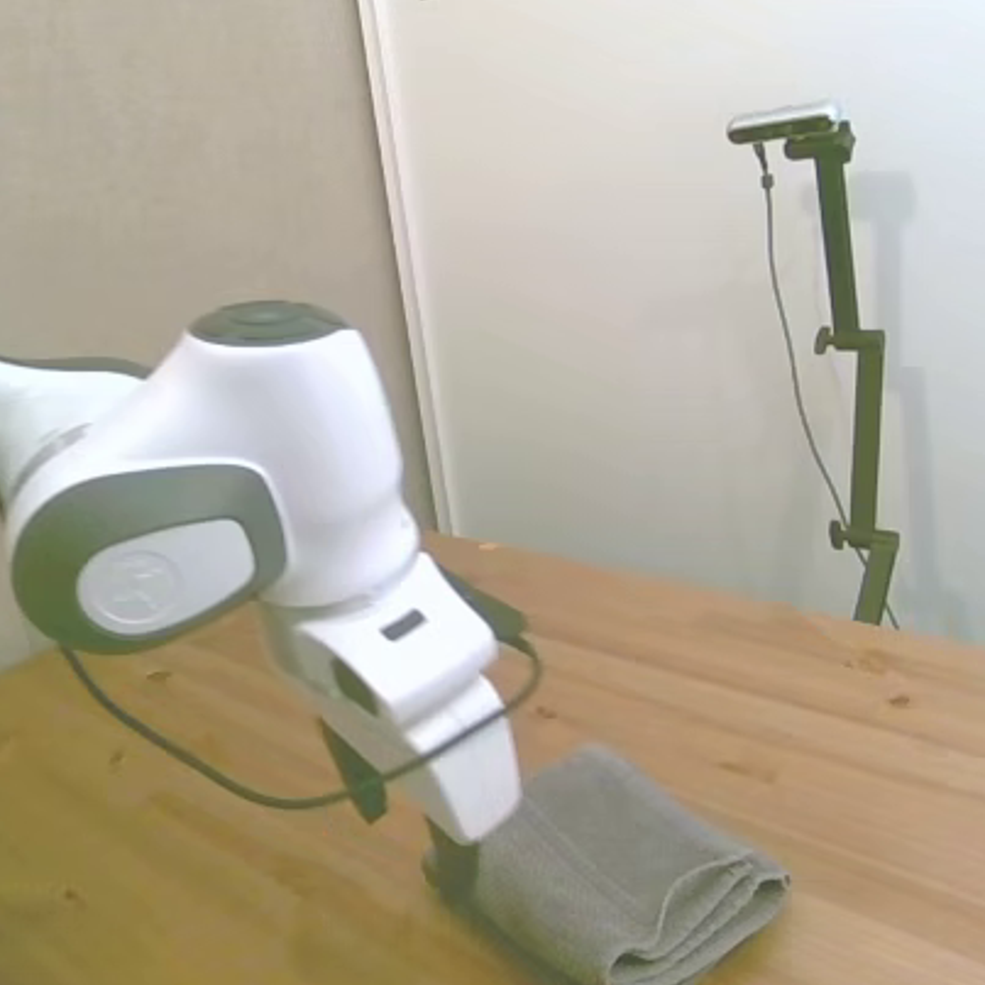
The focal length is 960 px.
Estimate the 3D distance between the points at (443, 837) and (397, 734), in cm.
7.6
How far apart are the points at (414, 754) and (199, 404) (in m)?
0.20
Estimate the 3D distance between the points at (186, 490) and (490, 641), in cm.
16.3
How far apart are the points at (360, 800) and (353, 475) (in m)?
0.27
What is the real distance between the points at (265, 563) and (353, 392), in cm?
8.5
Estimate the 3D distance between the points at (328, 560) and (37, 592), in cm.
12.5
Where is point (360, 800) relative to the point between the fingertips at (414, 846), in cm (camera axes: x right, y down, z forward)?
-3.5, -2.2, 1.7
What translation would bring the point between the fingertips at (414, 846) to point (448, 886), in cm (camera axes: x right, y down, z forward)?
2.3, -0.1, -4.9
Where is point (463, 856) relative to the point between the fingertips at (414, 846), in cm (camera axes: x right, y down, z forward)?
3.1, -1.8, -5.1
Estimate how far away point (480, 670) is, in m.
0.47
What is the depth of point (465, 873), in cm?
54.7
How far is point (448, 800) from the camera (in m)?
0.46
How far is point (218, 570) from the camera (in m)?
0.41
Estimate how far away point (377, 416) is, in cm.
45.2
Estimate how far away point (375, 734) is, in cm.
50.8
